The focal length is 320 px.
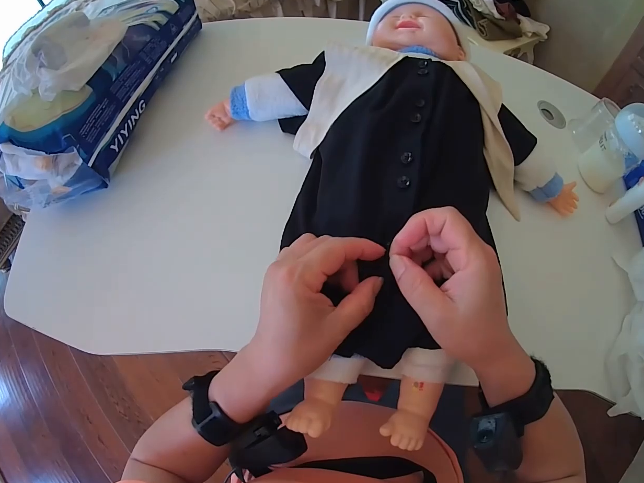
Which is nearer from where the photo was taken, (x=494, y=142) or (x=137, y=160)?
(x=494, y=142)

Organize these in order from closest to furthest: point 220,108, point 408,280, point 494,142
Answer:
point 408,280 → point 494,142 → point 220,108

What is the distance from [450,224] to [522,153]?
8.15 inches

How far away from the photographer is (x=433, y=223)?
19.1cm

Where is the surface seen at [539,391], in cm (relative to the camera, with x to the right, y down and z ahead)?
(16.2, 10.3, 17.7)

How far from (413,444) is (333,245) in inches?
6.65

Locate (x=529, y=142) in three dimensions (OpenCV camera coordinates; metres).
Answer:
(0.237, -0.120, 0.303)

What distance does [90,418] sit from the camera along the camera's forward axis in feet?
2.815

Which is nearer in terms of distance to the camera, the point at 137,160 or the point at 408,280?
the point at 408,280

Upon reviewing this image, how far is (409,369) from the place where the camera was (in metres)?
0.241

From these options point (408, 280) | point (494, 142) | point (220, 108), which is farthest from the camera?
point (220, 108)

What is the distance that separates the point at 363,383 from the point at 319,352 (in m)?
0.325

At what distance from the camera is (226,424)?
0.201m

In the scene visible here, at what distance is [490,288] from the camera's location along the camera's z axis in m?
0.175

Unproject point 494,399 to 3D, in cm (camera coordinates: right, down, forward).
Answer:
(13.0, 11.2, 19.2)

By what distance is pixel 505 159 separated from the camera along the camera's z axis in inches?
11.90

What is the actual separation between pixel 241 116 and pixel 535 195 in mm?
359

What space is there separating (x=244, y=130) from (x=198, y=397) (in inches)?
11.93

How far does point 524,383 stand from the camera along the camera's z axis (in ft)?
0.581

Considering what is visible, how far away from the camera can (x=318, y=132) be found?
33.0 cm

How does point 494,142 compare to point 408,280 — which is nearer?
point 408,280

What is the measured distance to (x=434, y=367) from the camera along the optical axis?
23.2cm

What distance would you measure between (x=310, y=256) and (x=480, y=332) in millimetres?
116
